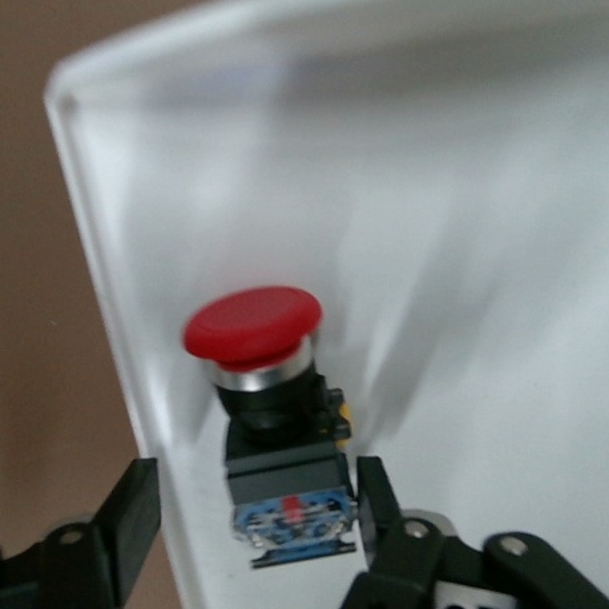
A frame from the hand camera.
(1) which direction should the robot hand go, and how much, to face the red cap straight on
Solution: left: 0.2 cm, up: 4.5 cm
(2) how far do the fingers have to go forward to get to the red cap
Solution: approximately 1.7 cm
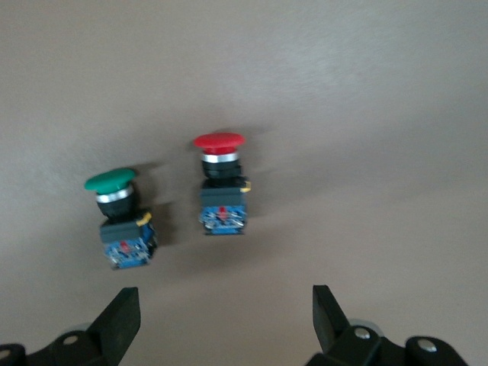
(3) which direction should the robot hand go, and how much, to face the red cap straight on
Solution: left: 0.5 cm, up: 8.3 cm
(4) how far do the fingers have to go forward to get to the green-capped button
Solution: approximately 6.8 cm
